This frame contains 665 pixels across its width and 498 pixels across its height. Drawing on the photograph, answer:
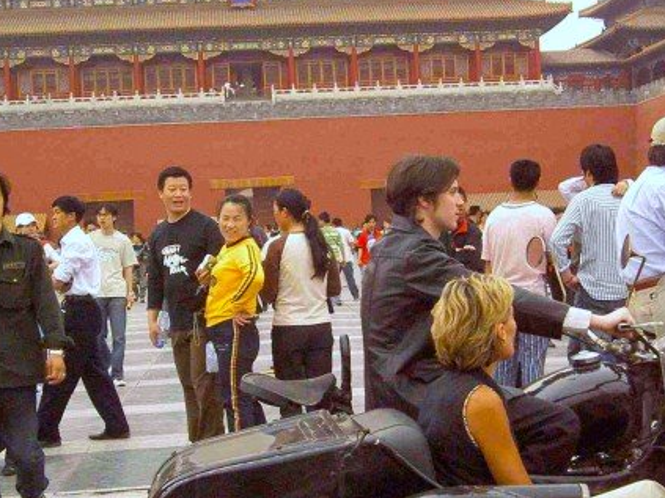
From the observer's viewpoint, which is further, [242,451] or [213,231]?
[213,231]

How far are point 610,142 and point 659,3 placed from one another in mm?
4800

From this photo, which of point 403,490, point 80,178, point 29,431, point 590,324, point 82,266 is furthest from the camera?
point 80,178

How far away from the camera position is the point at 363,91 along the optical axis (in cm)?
3142

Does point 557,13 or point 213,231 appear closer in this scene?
point 213,231

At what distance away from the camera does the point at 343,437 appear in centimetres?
246

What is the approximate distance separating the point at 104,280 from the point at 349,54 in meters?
25.1

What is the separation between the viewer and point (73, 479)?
5190mm

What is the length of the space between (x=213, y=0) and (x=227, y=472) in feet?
105

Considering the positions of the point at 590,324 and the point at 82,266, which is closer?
the point at 590,324

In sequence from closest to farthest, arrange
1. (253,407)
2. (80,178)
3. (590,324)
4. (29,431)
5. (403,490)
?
(403,490)
(590,324)
(29,431)
(253,407)
(80,178)

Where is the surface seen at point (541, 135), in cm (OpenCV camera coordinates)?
(588, -318, 3097)

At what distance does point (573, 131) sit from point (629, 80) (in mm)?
3480

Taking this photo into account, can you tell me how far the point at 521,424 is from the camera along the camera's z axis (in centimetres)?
273

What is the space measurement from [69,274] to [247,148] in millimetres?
24650

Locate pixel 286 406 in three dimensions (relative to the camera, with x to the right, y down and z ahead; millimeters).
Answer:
(-134, 466, 3296)

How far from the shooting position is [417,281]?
9.68 ft

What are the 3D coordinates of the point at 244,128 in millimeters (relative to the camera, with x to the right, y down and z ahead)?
(-2425, -3344, 30904)

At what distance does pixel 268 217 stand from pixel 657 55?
39.2ft

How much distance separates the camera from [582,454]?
3.05 meters

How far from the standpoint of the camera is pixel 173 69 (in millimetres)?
32797

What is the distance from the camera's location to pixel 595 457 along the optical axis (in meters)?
3.04

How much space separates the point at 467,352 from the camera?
2.57 meters
